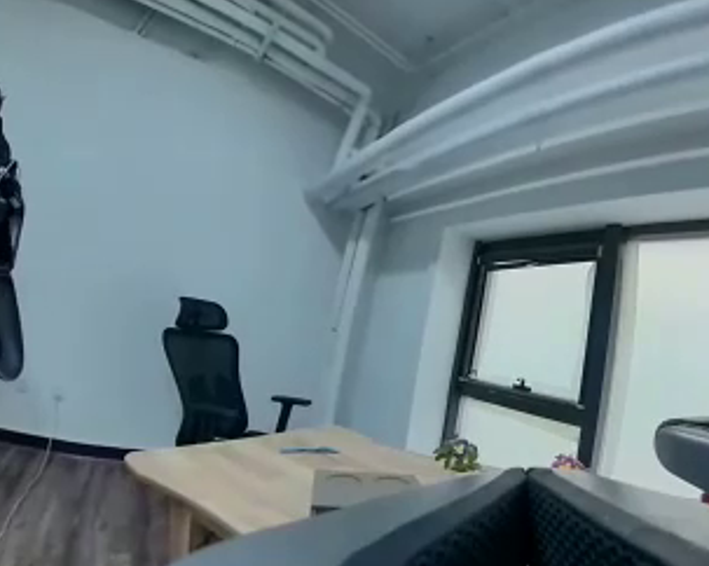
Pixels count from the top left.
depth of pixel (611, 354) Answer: Approximately 116 cm.
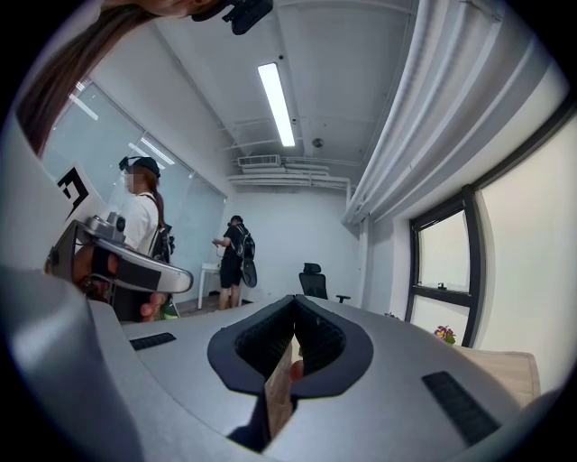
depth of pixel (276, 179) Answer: Approximately 276 cm.
